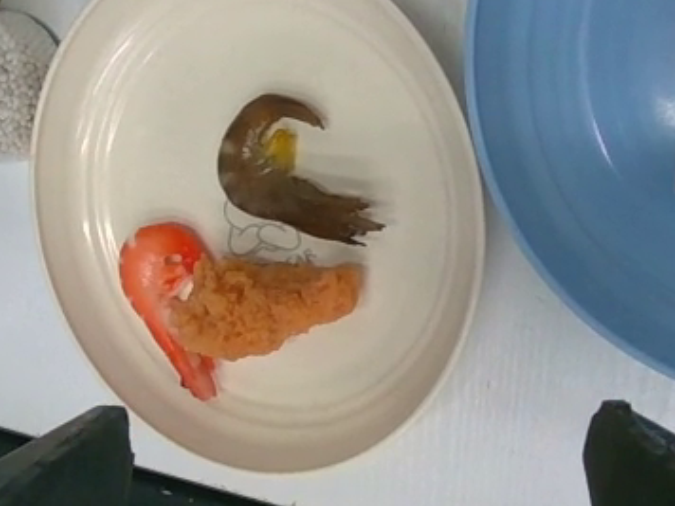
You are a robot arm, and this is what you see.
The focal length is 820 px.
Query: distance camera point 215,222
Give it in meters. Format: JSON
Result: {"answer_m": 0.333}
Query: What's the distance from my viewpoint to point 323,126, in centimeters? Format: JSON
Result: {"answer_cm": 30.2}
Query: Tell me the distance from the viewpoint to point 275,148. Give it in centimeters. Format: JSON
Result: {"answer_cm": 31.0}
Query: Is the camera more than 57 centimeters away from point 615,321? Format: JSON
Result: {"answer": false}
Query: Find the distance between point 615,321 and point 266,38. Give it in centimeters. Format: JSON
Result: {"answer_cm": 16.0}
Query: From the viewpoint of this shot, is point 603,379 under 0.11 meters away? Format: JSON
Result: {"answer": false}
